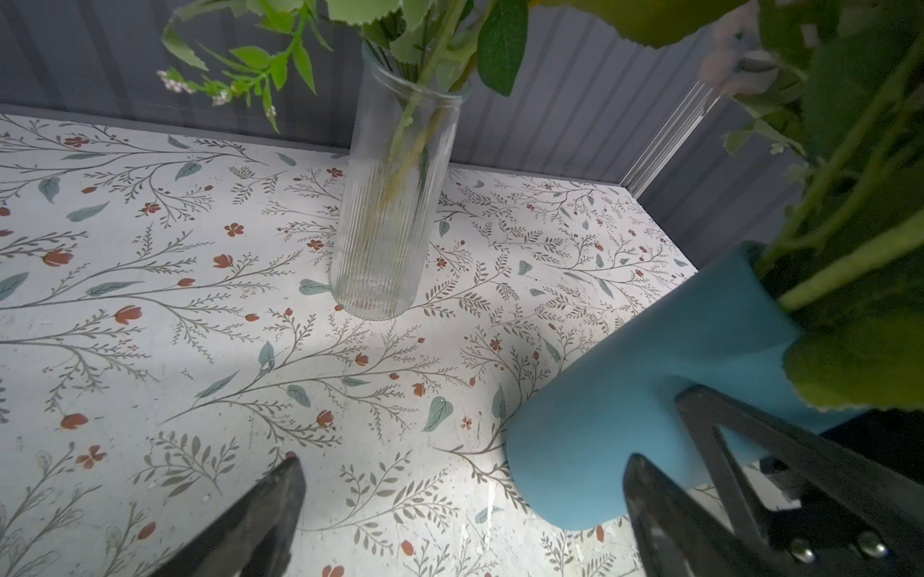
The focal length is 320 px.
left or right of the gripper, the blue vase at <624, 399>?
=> right
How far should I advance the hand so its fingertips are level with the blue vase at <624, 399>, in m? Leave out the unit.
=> 0.069
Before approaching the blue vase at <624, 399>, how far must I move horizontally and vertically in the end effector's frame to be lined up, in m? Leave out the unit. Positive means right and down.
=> (0.089, 0.041)
